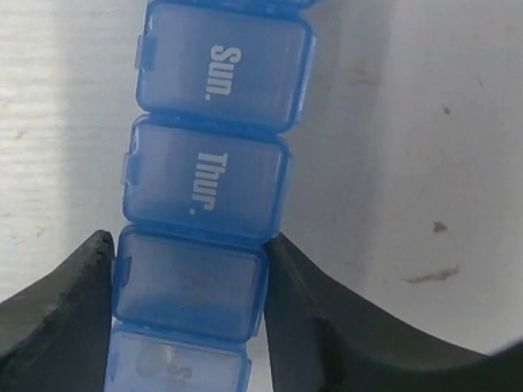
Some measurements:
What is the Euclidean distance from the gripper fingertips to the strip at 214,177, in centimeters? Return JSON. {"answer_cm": 2.8}
